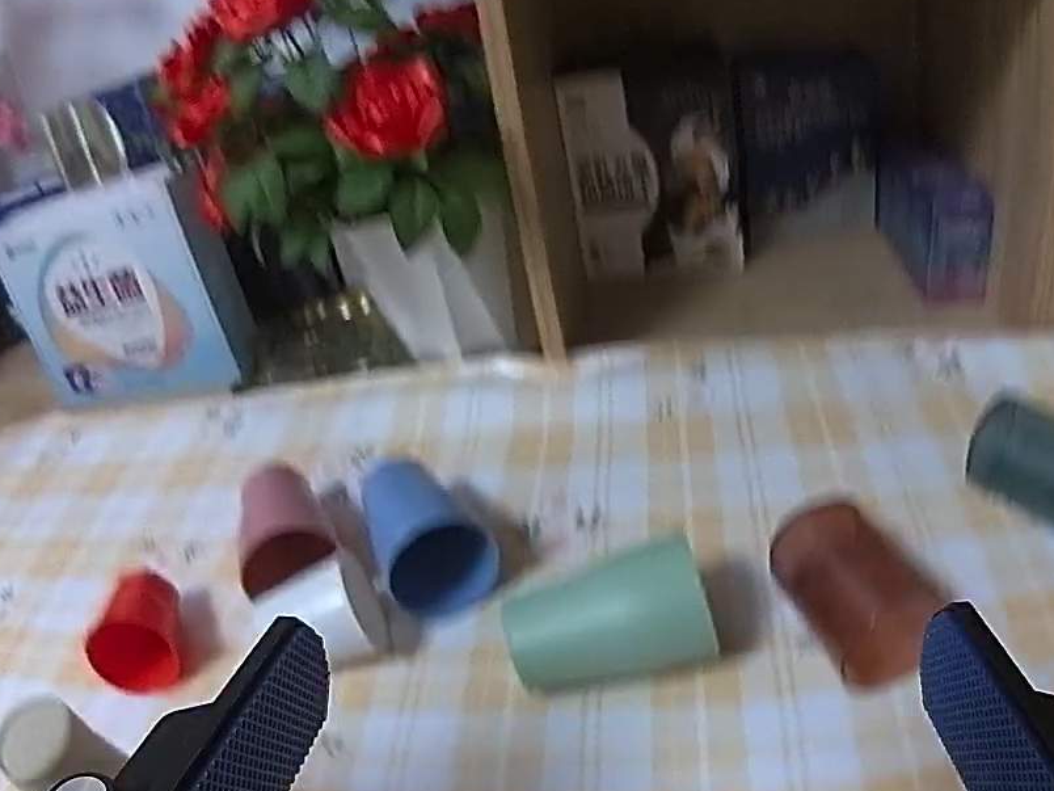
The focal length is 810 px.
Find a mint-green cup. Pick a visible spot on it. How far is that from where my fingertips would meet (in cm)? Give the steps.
Where the fingertips would meet: at (623, 638), depth ≈ 12.9 cm
Mint-green cup: at (632, 615), depth ≈ 39.8 cm
Forward = object depth - fingertip depth = 39.8 - 12.9 = 26.9 cm
Right of the fingertips ≈ 0.7 cm
Down from the fingertips ≈ 6.4 cm
Straight-line distance = √(forward² + right² + down²) = √(26.9² + 0.7² + 6.4²) = 27.7 cm
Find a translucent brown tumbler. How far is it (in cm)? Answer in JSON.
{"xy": [859, 592], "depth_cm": 38.5}
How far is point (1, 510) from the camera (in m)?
0.622
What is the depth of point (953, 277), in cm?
72.8
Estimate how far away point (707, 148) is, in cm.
77.2
